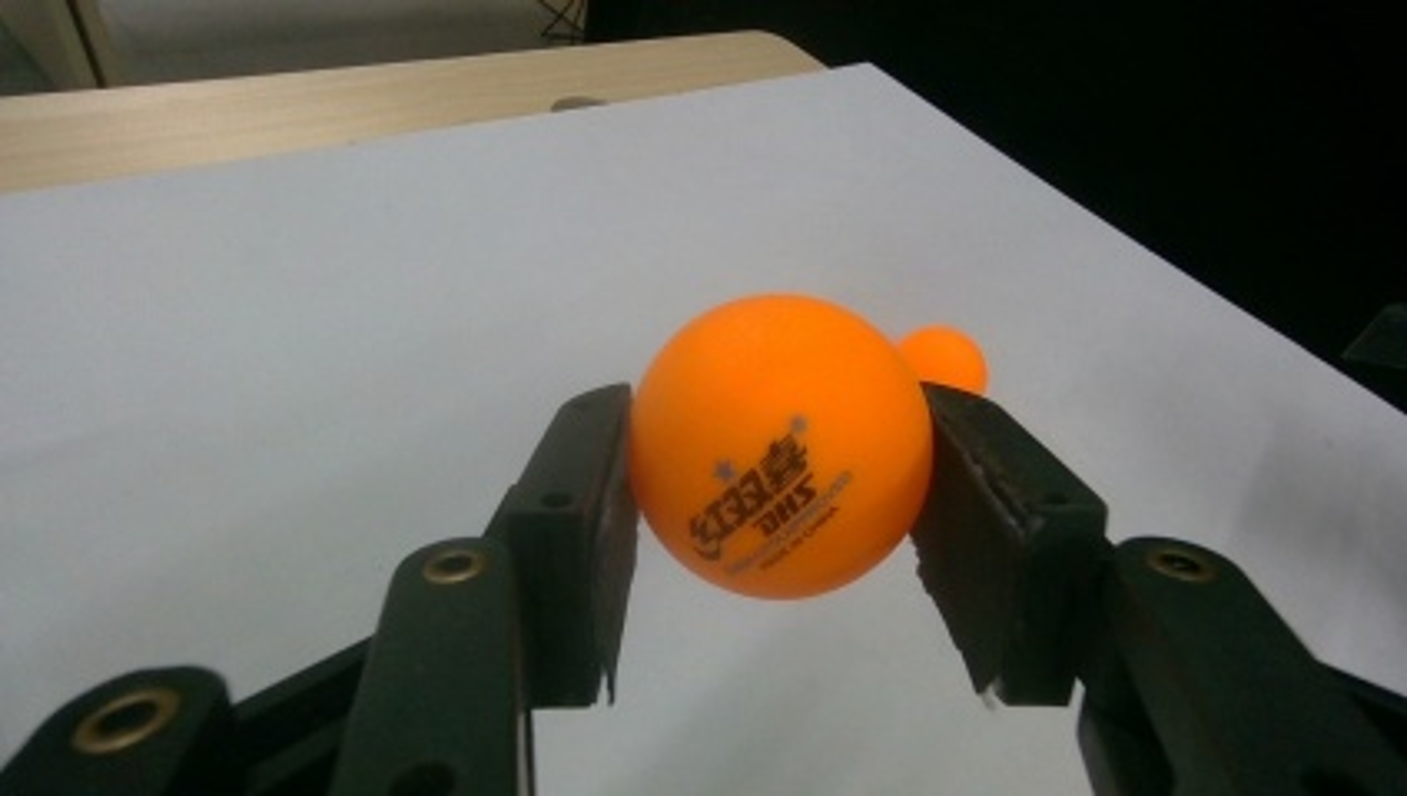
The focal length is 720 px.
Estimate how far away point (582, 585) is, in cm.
7.1
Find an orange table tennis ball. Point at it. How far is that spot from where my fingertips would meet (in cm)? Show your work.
Where the fingertips would meet: at (765, 446), depth ≈ 11.4 cm
Orange table tennis ball: at (778, 412), depth ≈ 6.9 cm
Ahead = object depth − fingertip depth = 6.9 − 11.4 = -4.5 cm
Right of the fingertips ≈ -0.2 cm
Down from the fingertips ≈ -0.6 cm
Distance = √(ahead² + right² + down²) = √((-4.5)² + (-0.2)² + (-0.6)²) = 4.5 cm
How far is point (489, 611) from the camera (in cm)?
6.1
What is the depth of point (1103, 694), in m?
0.067
